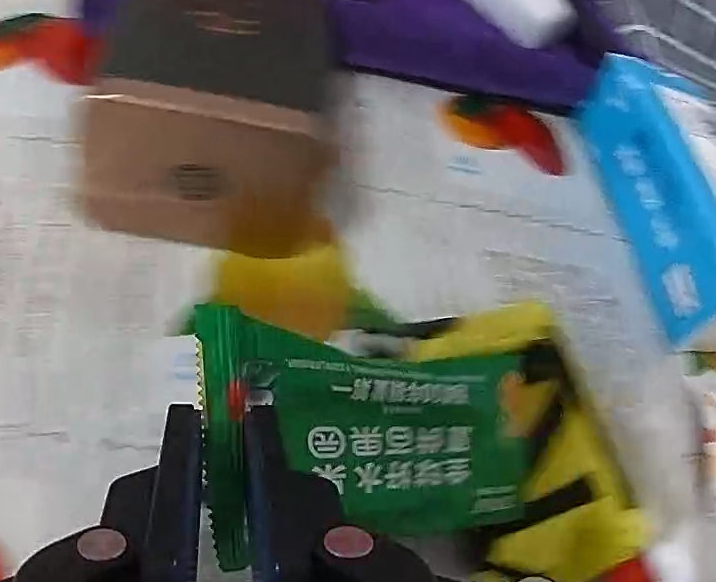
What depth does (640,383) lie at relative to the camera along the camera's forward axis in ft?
0.86

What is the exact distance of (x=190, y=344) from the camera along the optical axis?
0.20m

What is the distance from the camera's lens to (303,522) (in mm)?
88

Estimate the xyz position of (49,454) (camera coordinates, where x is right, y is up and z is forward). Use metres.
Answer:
(-0.088, -0.049, 0.159)

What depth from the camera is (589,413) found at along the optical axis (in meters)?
0.22

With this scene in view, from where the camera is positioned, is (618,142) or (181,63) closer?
(181,63)

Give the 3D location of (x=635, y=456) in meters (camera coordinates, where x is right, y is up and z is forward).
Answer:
(0.122, -0.070, 0.239)

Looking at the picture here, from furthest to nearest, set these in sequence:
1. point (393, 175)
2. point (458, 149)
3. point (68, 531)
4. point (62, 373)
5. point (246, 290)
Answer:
point (458, 149), point (393, 175), point (246, 290), point (62, 373), point (68, 531)

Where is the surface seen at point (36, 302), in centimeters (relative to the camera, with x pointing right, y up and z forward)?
(-10.5, -0.4, 18.2)

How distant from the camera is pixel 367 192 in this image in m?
0.26

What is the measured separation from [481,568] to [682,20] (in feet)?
1.70

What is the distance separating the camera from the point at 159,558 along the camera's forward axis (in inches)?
2.97

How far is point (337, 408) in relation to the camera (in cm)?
14.0

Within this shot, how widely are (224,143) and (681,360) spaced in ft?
0.80

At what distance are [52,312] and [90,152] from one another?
0.178 ft

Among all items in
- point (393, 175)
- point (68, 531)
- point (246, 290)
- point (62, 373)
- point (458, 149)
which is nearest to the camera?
point (68, 531)

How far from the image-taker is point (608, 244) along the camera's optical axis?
0.31m

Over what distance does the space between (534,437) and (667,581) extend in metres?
0.10

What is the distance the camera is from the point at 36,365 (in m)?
0.17

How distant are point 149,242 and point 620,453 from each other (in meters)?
0.21

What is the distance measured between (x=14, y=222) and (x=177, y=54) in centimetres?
8.6

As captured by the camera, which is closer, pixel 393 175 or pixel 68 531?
pixel 68 531

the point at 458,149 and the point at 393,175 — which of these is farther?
the point at 458,149
